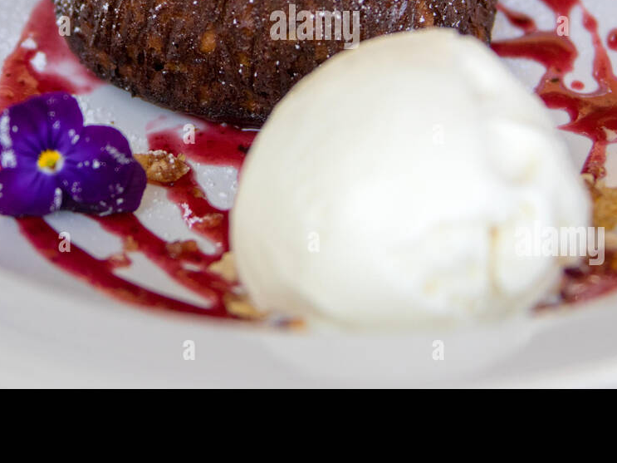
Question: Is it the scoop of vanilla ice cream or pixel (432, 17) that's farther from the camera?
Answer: pixel (432, 17)

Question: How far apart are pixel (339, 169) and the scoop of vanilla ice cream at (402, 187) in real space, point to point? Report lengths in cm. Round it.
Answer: 1 cm

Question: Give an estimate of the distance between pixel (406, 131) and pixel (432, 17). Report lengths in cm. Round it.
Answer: 5 cm

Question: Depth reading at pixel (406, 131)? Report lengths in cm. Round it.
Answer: 23 cm

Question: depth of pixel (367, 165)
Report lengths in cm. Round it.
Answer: 23 cm

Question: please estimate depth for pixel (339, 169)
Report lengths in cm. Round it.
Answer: 23 cm

